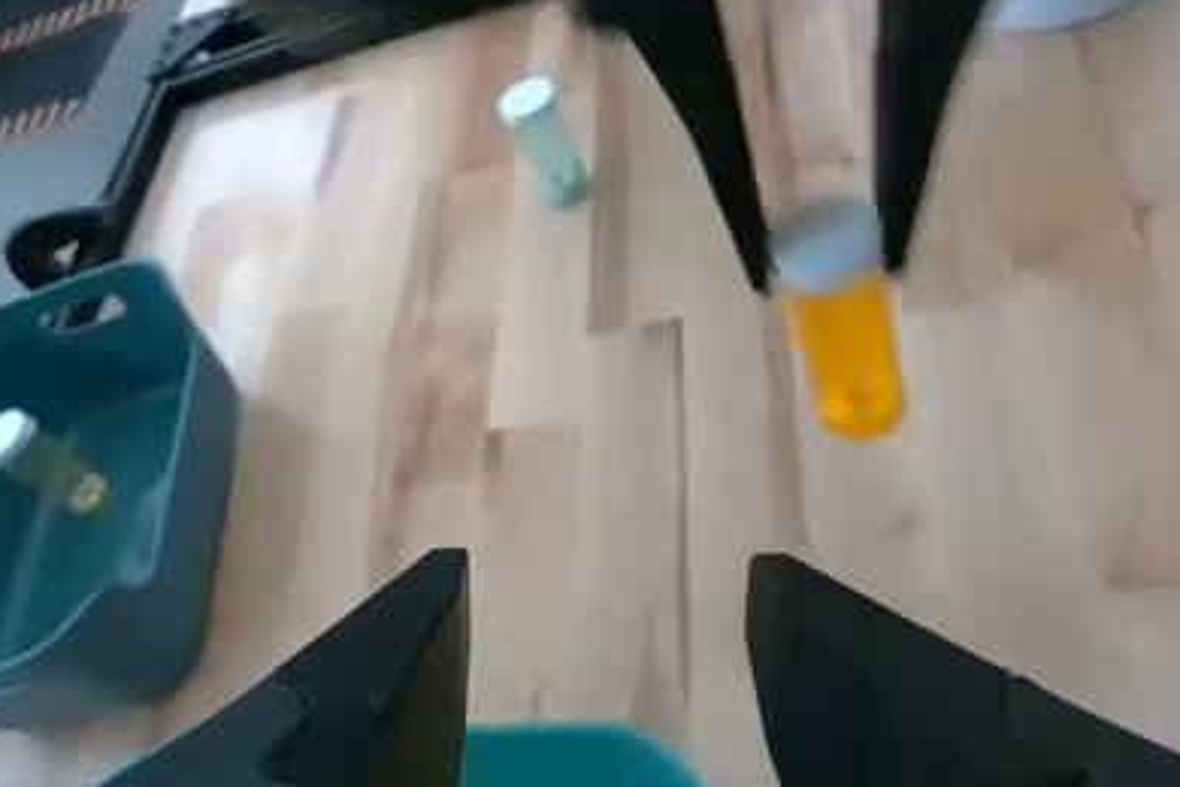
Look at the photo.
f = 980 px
A gripper closing on the small orange-tinted medicine bottle needs an opening of about 2.4 centimetres.
In camera coordinates, the small orange-tinted medicine bottle has a depth of 23.6 centimetres.
